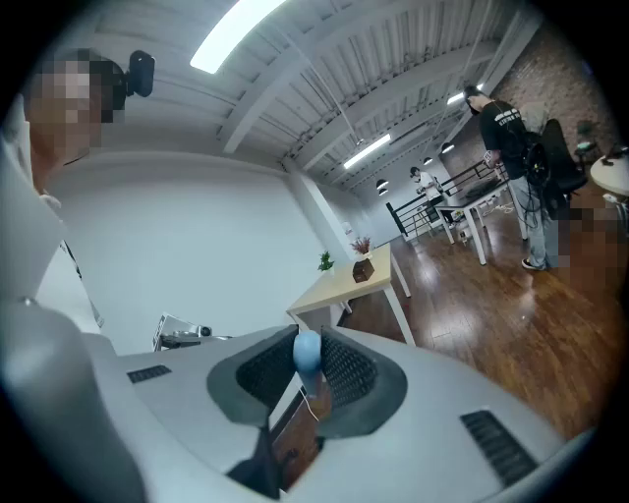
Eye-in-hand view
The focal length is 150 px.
the spot at (389,235) depth from viewpoint (m)	4.7
real distance the spot at (362,210) to the knife seen at (307,351) (m)	5.3
deeper of the spot at (274,163) and the knife seen at (307,351)	spot at (274,163)
viewer distance to the spot at (332,285) (m)	1.3
the spot at (322,197) depth from viewpoint (m)	2.6
farther from lens, the spot at (202,162) or the spot at (312,192)	spot at (312,192)
the spot at (362,210) depth (from camera) (m)	4.9
